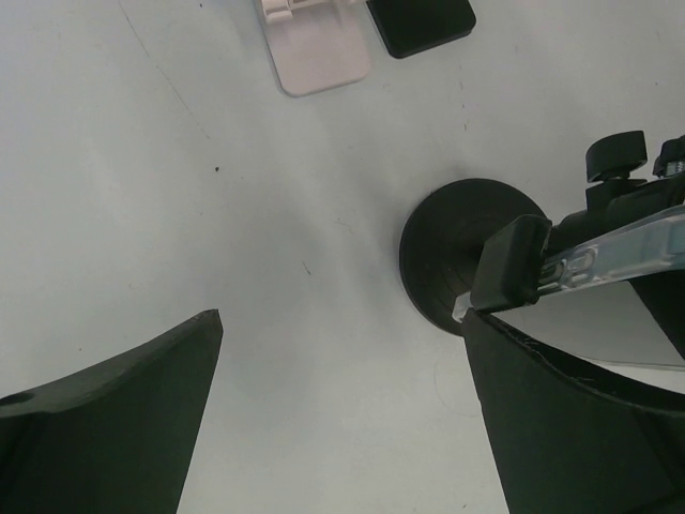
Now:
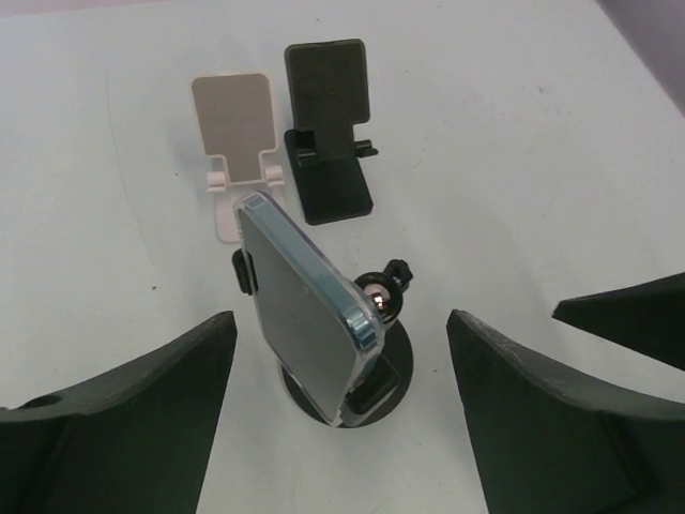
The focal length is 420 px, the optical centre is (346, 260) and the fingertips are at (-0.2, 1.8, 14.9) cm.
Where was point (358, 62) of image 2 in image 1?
out of view
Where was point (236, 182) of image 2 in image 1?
[299, 3]
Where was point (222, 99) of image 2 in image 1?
out of view
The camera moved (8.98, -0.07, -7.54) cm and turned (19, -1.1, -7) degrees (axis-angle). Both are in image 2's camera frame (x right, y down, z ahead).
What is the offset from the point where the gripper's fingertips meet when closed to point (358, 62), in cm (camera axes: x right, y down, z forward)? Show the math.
Same point in image 1: out of view, so can't triangulate
Depth by eye ≈ 34.6 cm
Right of the camera = (x - centre x) · depth / focal length = (358 - 346) · 34.6 / 420 = 1.0 cm
Down from the camera = (y - centre y) · depth / focal length = (62 - 260) · 34.6 / 420 = -16.3 cm
From the fingertips = (right, down, depth) - fingertips = (1.0, -16.3, 34.6) - (-0.2, 1.8, 14.9) = (1.2, -18.1, 19.7) cm
If I closed now, would that point be between the fingertips? no
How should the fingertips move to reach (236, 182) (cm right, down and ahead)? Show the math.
Same point in image 1: (299, 3)
Lens distortion: small
Without the rotation = (299, 3) rotated by (-19, 1.1, 7) degrees = (332, 164)
Parallax in x = 332 - 236 = 96 px
Pixels from centre = 332 - 346 = -14 px
Depth = (focal length · move right - pixels from centre · move ahead) / parallax = (420 · 8.98 - (-14) · (-7.54)) / 96 = (3771.6 - 105.56) / 96 = 3666.04 / 96 = 38.2 cm
Right of the camera = (x - centre x) · depth / focal length = (236 - 346) · 38.2 / 420 = -10.0 cm
Down from the camera = (y - centre y) · depth / focal length = (182 - 260) · 38.2 / 420 = -7.1 cm
From the fingertips = (right, down, depth) - fingertips = (-10.0, -7.1, 38.2) - (-0.2, 1.8, 14.9) = (-9.8, -8.9, 23.3) cm
If I closed now, would that point be between the fingertips? no
